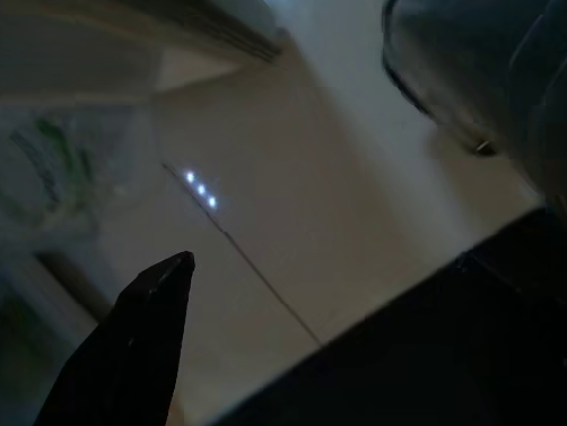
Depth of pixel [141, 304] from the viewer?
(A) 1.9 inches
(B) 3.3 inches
(B)
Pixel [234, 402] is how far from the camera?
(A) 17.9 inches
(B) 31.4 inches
(B)
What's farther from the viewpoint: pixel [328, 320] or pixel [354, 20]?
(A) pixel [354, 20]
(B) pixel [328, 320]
(B)
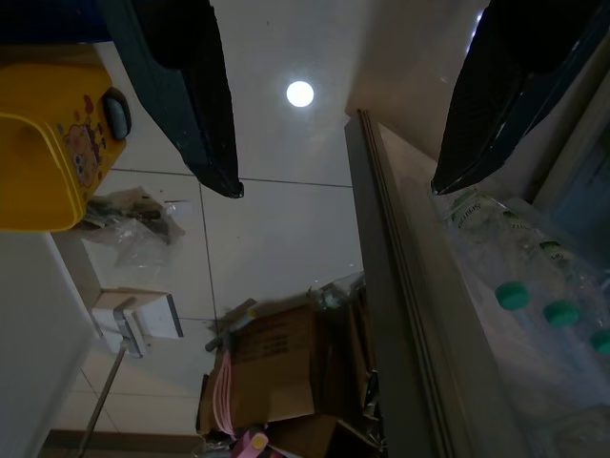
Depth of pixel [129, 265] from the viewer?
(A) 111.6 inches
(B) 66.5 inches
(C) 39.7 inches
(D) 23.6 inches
(C)
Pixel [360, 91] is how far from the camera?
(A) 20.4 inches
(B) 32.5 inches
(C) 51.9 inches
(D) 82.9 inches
(B)
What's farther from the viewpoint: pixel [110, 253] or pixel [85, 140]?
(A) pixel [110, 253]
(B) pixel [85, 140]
(A)
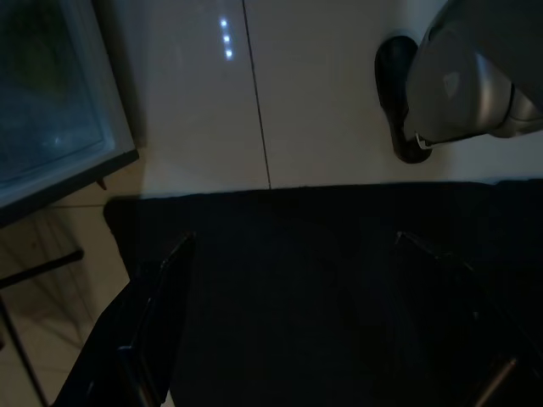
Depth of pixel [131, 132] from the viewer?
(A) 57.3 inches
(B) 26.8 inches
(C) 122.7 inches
(B)
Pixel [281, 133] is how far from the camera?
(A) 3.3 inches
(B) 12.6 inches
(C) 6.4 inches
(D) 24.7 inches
(D)
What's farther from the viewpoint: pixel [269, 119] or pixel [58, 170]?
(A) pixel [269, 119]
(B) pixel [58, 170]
(A)
